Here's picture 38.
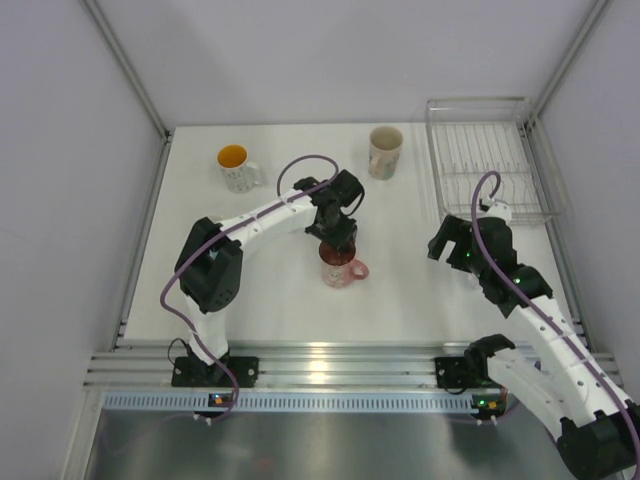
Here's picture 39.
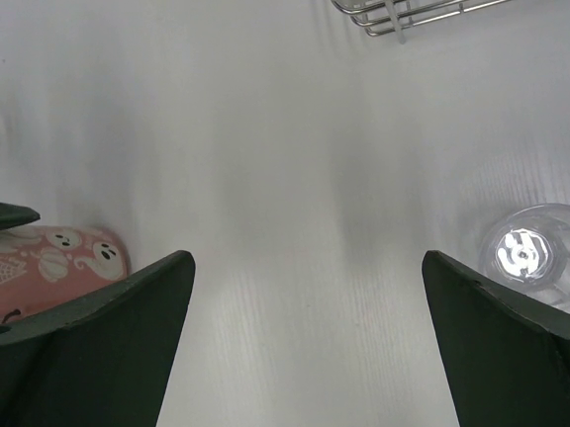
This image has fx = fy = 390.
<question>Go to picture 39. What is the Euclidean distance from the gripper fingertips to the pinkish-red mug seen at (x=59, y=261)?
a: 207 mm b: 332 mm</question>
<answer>a</answer>
